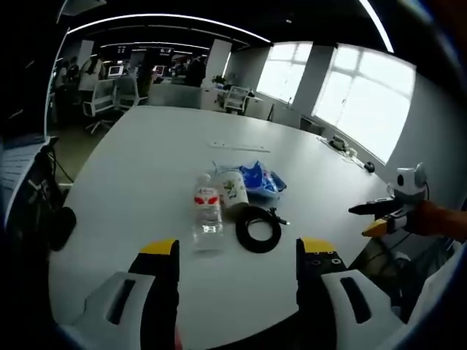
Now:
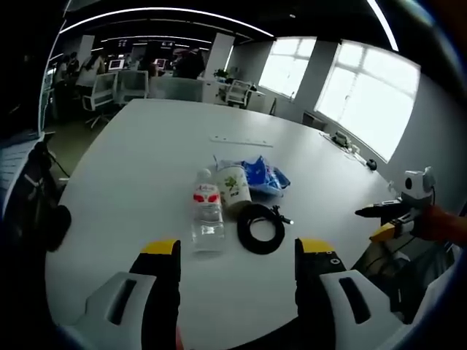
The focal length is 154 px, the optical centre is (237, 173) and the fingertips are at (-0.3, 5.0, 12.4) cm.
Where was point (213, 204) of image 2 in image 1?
[212, 206]
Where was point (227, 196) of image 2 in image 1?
[225, 198]
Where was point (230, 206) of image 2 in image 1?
[229, 208]
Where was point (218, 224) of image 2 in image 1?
[218, 224]
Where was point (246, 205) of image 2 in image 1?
[244, 207]
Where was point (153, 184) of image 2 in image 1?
[155, 188]
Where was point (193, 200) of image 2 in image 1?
[194, 202]
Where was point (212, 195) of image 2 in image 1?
[212, 198]
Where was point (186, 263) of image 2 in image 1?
[185, 263]
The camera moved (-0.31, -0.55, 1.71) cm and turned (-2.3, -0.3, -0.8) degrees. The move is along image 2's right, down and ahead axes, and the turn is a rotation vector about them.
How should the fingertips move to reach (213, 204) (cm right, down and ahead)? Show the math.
In image 1: (212, 206)
Lens distortion: small
With the camera's turn undone = (212, 206) rotated by (2.3, 0.3, 0.8) degrees = (213, 199)
Disparity in y = 199 - 204 = -5 px, too small to triangulate
Depth by eye ≈ 25.3 cm
Right of the camera ≈ -4.2 cm
Down from the camera ≈ 5.2 cm
Offset = (right, down, depth) - fingertips = (-4.2, 5.2, 25.3) - (-0.3, 5.0, 12.4) = (-3.9, 0.2, 12.9) cm
Between the fingers? no
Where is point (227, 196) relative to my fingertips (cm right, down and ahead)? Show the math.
In image 1: (225, 198)
Lens distortion: small
With the camera's turn undone = (225, 198) rotated by (2.3, 0.3, 0.8) degrees = (226, 192)
Disparity in y = 192 - 196 = -4 px, too small to triangulate
Depth by eye ≈ 29.3 cm
Right of the camera = (x - centre x) × depth / focal length = (227 - 237) × 29.3 / 154 = -1.9 cm
Down from the camera = (y - centre y) × depth / focal length = (196 - 173) × 29.3 / 154 = 4.4 cm
Offset = (right, down, depth) - fingertips = (-1.9, 4.4, 29.3) - (-0.3, 5.0, 12.4) = (-1.6, -0.6, 16.9) cm
Between the fingers? no
